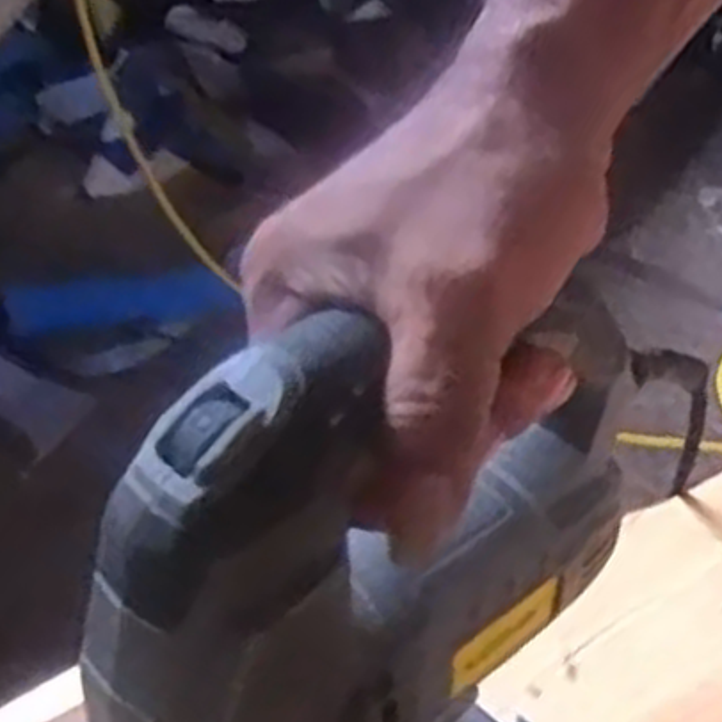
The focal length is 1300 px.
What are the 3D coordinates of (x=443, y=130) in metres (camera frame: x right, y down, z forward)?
(0.020, -0.055, 0.319)

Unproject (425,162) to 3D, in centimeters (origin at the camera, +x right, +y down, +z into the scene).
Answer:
(1.5, -4.6, 31.3)

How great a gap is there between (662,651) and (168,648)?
0.264 metres

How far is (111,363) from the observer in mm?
1471

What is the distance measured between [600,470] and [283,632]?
14.5 centimetres

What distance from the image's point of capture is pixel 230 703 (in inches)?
12.06

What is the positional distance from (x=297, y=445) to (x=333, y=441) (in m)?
0.010

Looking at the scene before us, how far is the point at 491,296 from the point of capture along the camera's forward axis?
0.979 feet

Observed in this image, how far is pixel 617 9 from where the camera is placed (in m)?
0.333

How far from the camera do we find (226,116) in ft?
6.445

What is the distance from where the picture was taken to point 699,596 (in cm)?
52.2

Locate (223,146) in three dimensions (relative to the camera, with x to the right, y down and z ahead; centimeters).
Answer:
(-20.0, -30.9, 193.9)

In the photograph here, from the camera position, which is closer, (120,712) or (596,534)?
(120,712)

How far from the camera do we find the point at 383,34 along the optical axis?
2098 mm

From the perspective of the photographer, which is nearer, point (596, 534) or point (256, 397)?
point (256, 397)

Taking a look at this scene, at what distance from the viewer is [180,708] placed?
30.5 centimetres

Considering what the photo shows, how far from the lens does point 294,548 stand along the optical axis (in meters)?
0.304

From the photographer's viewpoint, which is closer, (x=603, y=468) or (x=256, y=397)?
(x=256, y=397)

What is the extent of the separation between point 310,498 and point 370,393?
0.028 meters

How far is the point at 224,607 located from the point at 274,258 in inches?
3.49

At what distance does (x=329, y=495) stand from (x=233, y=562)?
29 mm
